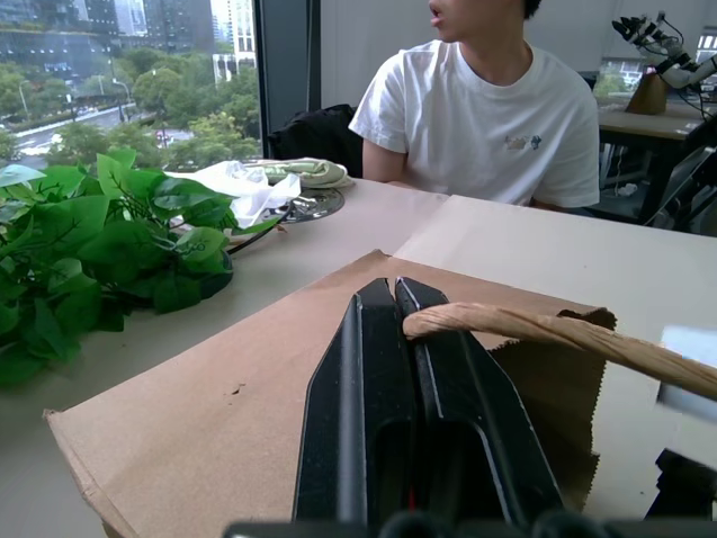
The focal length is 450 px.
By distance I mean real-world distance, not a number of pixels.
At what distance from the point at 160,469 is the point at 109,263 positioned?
30.5 cm

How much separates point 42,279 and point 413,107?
2.381 feet

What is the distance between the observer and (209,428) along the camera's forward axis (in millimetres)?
142

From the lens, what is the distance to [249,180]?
666mm

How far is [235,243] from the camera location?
519mm

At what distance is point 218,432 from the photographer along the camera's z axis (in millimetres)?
139

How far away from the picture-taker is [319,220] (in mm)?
636

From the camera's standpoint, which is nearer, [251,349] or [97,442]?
[97,442]

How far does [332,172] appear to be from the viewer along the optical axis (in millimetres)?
776

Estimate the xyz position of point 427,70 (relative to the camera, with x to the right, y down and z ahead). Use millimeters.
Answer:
(133, -388, 869)

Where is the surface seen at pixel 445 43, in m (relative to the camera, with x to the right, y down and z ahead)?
(0.168, -0.440, 0.867)

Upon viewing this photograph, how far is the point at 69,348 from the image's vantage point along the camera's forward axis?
31.7cm

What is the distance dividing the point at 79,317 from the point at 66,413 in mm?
232

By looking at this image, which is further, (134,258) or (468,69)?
(468,69)

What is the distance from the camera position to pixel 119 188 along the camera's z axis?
1.349 feet

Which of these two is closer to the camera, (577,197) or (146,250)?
(146,250)

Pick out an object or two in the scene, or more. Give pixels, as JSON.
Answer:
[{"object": "cord handle", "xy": [561, 334]}]

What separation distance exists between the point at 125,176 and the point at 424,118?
2.012ft
